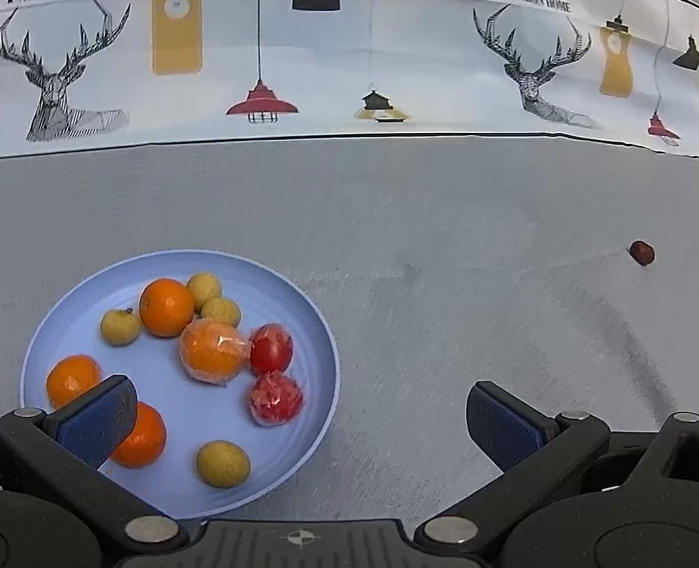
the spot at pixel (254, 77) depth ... 56 centimeters
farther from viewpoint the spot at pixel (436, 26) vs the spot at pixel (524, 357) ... the spot at pixel (436, 26)
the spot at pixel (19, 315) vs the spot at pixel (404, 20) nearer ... the spot at pixel (19, 315)
